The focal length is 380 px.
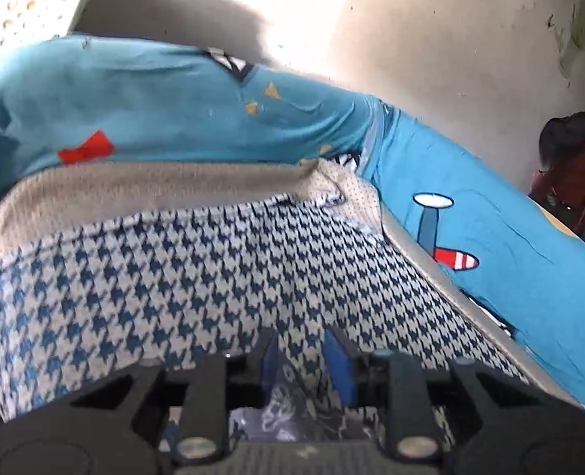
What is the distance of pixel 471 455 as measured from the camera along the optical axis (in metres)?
0.051

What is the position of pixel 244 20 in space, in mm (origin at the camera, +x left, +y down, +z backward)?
(113, -498, -748)

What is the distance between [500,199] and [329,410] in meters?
0.415

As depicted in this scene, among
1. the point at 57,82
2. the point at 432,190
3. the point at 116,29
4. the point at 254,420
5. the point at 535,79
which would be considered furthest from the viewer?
the point at 535,79

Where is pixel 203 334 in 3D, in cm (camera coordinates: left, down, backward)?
(7.3, 7.8, -29.0)

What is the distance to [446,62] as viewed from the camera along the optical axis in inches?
40.51

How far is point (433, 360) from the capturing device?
1.243ft

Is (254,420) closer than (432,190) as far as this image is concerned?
Yes

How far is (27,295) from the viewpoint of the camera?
25.1cm

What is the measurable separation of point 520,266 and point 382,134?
0.315 meters

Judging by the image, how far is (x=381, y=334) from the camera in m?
0.383

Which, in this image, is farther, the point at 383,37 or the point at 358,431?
the point at 383,37

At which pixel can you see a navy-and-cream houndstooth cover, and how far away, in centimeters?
(159, 285), 31.3 centimeters

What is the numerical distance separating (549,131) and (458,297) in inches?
58.19

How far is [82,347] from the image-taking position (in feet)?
0.779

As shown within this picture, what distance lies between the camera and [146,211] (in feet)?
1.240

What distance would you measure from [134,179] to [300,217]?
0.748 feet

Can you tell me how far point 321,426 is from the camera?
267mm
